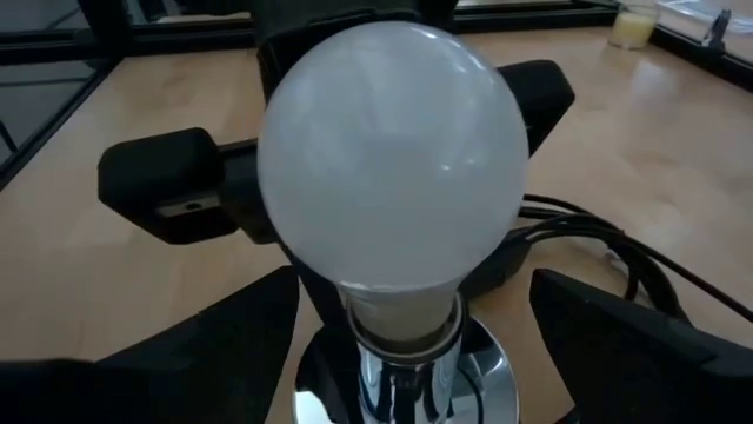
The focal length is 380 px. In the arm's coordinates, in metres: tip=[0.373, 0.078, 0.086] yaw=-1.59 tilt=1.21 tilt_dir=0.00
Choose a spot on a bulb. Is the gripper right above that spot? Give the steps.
Bulb: pixel (393, 146)
Going straight down, the gripper lands at: (415, 279)
Offset right in the picture ≈ -0.006 m
Offset up in the picture ≈ -0.013 m, after correcting for the viewing angle (in raw pixels, the point is above the landing spot)
Picture right, in the arm's axes = (cos(yaw), sin(yaw)) = (cos(-1.59), sin(-1.59)) = (-0.019, -1.000)
Picture up, in the arm's axes = (-sin(yaw), cos(yaw)) = (1.000, -0.019)
Move = offset right * picture right + offset up * picture up = -0.006 * (-0.019, -1.000) + (-0.013) * (1.000, -0.019) = (-0.013, 0.006) m
New position = tip + move = (0.373, 0.078) + (-0.013, 0.006) = (0.360, 0.084) m
Distance to move = sqrt((-0.013)^2 + 0.006^2) = 0.014 m
Lined up (within 0.02 m)? 0.014 < 0.02, so yes
